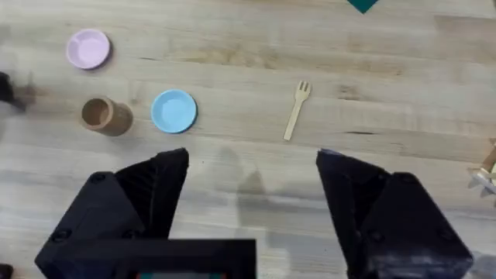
depth at the brown container at pixel (x=105, y=115) = 480 mm
the brown container at pixel (x=105, y=115) measured width = 53 mm
the pink plate at pixel (x=88, y=45) width = 80 mm
the fork at pixel (x=304, y=89) depth from viewpoint = 503 mm
